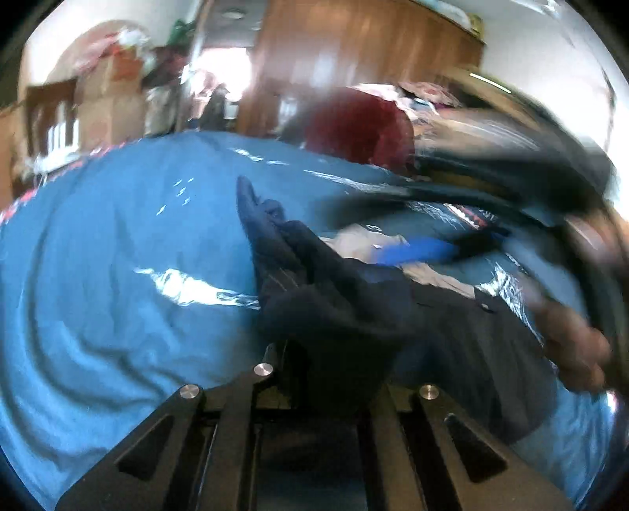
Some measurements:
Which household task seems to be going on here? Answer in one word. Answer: Laundry
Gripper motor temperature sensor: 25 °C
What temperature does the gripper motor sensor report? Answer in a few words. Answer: 25 °C
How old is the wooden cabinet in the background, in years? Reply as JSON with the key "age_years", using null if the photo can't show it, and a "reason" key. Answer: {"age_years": null, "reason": "The cabinet's age can't be told from the photo."}
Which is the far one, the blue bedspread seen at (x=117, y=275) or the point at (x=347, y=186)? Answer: The point at (x=347, y=186).
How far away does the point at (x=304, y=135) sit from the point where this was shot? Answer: 131.3 cm.
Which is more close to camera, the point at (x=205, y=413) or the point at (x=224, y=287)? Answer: The point at (x=205, y=413).
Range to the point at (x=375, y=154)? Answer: 128.5 cm.
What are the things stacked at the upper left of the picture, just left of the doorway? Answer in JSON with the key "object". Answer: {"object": "cardboard boxes"}
